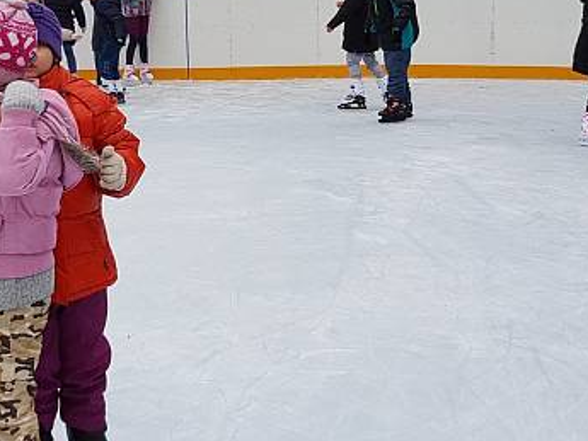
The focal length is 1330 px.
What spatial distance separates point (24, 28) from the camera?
2709 millimetres

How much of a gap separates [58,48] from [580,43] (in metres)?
6.23

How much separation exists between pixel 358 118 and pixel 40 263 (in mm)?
7685

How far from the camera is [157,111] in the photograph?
1104cm

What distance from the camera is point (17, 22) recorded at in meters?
2.71

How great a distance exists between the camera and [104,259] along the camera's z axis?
3.11 m

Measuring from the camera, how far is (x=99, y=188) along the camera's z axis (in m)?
3.01

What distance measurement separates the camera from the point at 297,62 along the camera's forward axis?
1351 centimetres

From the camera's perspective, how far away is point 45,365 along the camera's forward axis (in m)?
3.11

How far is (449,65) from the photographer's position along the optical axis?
43.5 feet

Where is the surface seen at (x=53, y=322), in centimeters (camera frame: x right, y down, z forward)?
(-56, 24, 309)

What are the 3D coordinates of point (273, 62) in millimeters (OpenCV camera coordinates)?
(-209, -1614, 13530)

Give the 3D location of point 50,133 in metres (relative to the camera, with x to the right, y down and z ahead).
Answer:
(-0.50, -0.18, 2.74)

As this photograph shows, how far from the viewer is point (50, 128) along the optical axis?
9.03ft
